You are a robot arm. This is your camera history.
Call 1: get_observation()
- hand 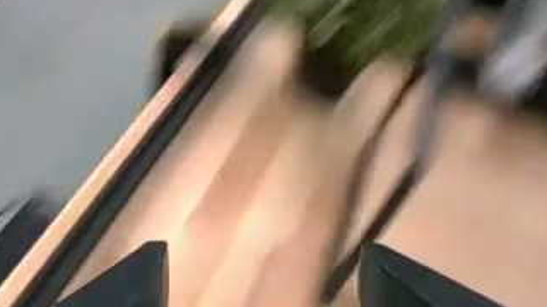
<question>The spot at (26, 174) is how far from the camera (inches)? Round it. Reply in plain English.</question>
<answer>Maybe 56in.</answer>
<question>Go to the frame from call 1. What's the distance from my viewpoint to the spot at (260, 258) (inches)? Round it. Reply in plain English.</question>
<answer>Maybe 19in.</answer>
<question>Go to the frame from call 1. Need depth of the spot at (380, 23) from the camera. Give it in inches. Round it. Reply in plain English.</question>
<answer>19in or so.</answer>
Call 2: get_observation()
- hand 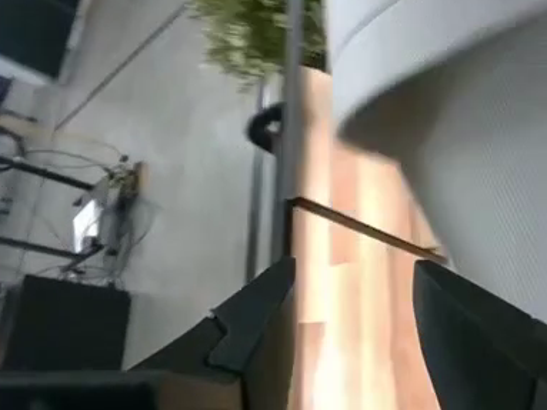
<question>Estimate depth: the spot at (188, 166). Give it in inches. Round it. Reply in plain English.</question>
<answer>103in, roughly.</answer>
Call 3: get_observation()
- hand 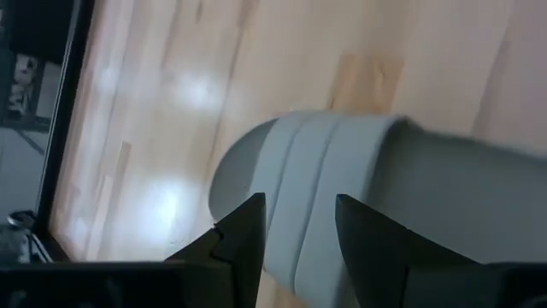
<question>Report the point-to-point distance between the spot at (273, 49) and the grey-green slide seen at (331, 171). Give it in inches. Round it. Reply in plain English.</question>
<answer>About 5in apart.</answer>
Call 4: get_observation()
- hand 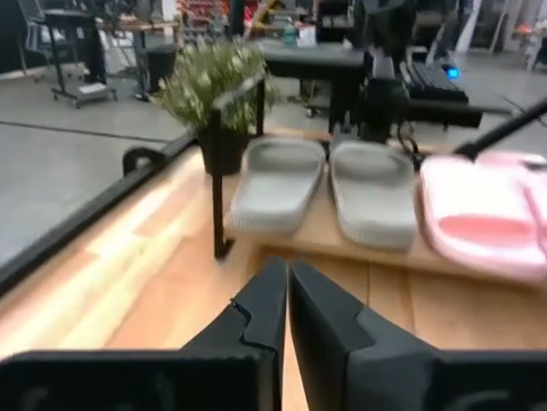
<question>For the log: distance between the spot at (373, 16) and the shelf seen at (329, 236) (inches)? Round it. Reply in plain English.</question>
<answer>10in</answer>
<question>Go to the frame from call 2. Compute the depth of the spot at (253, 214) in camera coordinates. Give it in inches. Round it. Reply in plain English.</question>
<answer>That's 80in.</answer>
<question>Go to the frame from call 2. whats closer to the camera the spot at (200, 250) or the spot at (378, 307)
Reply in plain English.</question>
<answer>Going with the spot at (378, 307).</answer>
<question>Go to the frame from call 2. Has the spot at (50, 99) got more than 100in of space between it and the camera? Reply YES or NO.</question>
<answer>YES</answer>
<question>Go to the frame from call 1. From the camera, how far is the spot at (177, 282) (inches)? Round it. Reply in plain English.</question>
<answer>Roughly 17in from the viewpoint.</answer>
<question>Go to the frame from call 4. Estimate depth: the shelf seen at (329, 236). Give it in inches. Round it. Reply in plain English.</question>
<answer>It's roughly 16in from the lens.</answer>
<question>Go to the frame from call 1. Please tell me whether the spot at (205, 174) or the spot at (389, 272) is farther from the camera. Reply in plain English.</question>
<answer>The spot at (205, 174) is the more distant one.</answer>
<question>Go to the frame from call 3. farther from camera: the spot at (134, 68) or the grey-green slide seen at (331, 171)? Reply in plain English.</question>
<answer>The spot at (134, 68), I'd say.</answer>
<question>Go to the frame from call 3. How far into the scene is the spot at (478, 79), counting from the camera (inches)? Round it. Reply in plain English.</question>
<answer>The camera is 6in from the spot at (478, 79).</answer>
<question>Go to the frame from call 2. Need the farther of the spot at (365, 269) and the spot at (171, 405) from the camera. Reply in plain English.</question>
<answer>The spot at (365, 269) sits farther back.</answer>
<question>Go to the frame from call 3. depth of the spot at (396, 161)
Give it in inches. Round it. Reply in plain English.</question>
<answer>Roughly 5in.</answer>
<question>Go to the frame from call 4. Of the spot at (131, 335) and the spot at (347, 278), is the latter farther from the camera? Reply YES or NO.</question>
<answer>YES</answer>
